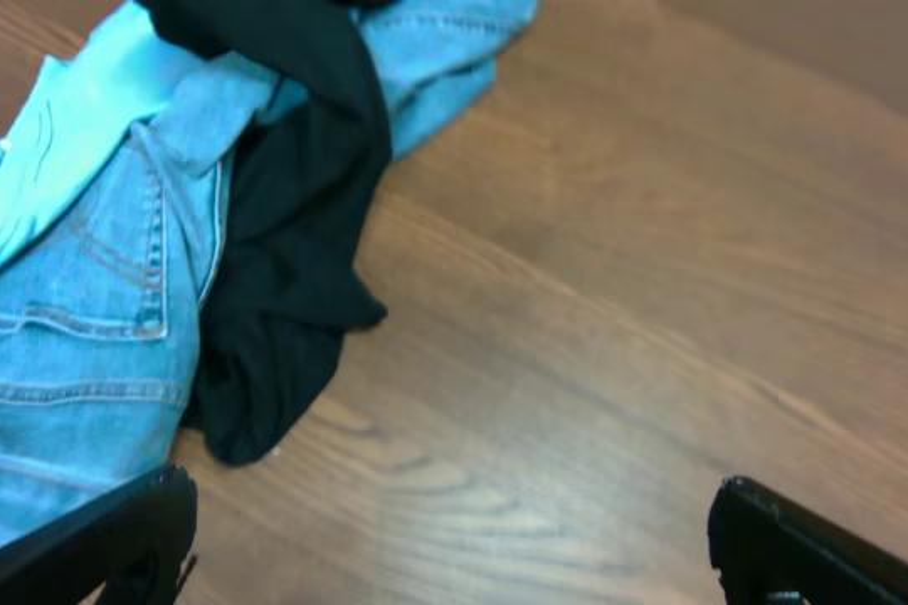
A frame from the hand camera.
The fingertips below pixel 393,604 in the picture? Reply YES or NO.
NO

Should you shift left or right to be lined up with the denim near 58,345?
left

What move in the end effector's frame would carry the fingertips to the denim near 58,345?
21.6 cm to the left, 7.6 cm down and 18.1 cm forward

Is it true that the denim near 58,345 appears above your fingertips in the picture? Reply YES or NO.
YES

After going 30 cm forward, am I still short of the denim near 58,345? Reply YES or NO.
NO

